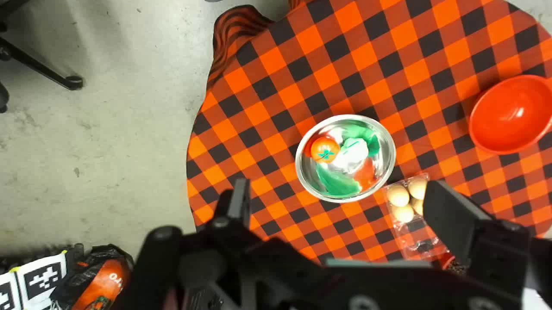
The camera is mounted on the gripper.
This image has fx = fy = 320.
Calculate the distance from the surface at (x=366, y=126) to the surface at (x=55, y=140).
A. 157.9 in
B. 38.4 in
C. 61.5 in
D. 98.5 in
C. 61.5 in
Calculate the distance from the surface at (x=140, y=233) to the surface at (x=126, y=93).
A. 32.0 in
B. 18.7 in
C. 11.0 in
A. 32.0 in
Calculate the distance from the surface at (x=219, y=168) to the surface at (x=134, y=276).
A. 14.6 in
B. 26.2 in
B. 26.2 in
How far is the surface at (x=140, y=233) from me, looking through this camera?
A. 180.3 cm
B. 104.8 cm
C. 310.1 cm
A. 180.3 cm
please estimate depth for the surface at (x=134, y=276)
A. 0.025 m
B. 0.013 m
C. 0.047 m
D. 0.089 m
D. 0.089 m
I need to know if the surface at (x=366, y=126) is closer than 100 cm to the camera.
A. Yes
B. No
A. Yes
